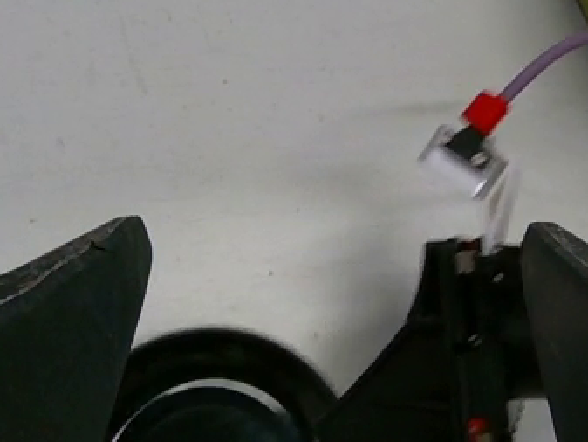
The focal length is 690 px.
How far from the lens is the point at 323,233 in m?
0.434

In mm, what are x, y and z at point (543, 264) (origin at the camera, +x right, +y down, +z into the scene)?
(49, 9, 131)

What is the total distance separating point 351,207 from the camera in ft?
1.459

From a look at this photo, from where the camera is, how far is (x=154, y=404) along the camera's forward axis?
36.6 centimetres

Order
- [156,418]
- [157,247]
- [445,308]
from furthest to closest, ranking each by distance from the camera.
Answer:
[157,247], [156,418], [445,308]

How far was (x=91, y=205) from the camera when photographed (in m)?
0.412

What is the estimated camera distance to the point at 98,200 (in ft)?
1.359

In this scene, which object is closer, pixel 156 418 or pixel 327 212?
pixel 156 418

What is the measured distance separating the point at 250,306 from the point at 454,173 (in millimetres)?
148

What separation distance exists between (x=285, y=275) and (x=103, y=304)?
0.946 feet

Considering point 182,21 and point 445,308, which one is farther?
point 182,21

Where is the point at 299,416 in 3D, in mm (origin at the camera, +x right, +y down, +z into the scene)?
(4, 104, 378)

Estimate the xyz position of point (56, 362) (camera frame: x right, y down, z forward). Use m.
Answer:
(-0.037, 0.022, 0.113)

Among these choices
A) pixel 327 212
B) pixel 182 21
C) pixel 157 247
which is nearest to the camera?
pixel 157 247

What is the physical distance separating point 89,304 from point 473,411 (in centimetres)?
21.9

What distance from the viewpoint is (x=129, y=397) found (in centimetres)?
36.0

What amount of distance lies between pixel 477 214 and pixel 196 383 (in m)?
0.216

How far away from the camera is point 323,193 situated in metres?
0.445

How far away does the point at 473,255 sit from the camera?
0.308 m

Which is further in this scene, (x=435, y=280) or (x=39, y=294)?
(x=435, y=280)

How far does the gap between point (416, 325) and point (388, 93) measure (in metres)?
0.222

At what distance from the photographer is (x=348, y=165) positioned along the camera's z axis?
1.498 feet

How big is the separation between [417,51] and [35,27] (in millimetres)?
269
